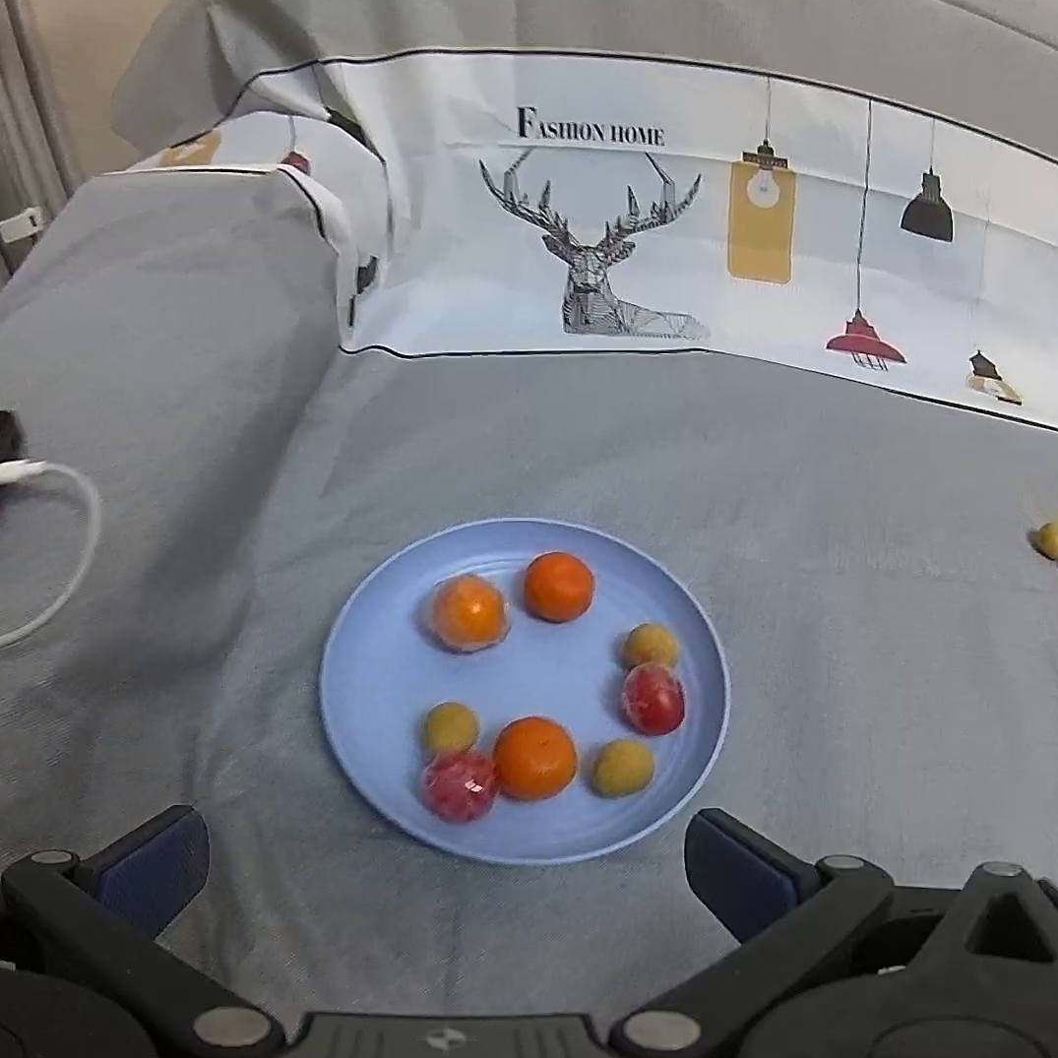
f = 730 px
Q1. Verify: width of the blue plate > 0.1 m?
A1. yes

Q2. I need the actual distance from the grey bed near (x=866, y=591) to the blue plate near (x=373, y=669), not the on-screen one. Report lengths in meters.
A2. I'd say 0.297 m.

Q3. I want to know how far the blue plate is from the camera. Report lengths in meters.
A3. The depth is 0.369 m.

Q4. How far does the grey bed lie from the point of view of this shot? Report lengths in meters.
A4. Maybe 0.395 m.

